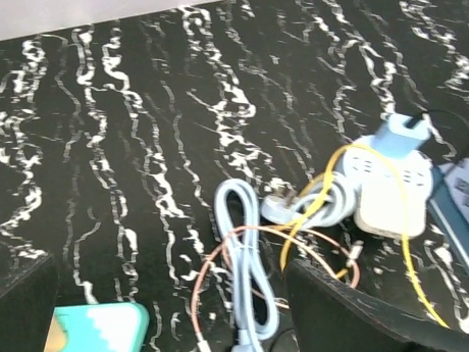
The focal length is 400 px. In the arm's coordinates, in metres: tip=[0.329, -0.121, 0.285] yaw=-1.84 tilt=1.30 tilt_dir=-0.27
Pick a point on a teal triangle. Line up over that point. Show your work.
Teal triangle: at (106, 334)
Going straight down, the gripper lands at: (174, 350)
Offset right in the picture ≈ -0.061 m
Offset up in the picture ≈ 0.008 m
Picture right, in the arm's axes = (cos(yaw), sin(yaw)) = (cos(-1.84), sin(-1.84)) = (-0.266, -0.964)
Picture up, in the arm's axes = (-sin(yaw), cos(yaw)) = (0.964, -0.266)
Move = offset right * picture right + offset up * picture up = -0.061 * (-0.266, -0.964) + 0.008 * (0.964, -0.266) = (0.024, 0.057) m
Target = tip + move = (0.329, -0.121) + (0.024, 0.057) = (0.353, -0.064) m
Distance to move = sqrt(0.024^2 + 0.057^2) = 0.062 m
Lined up already (within 0.02 m)? 0.062 >= 0.02, so no
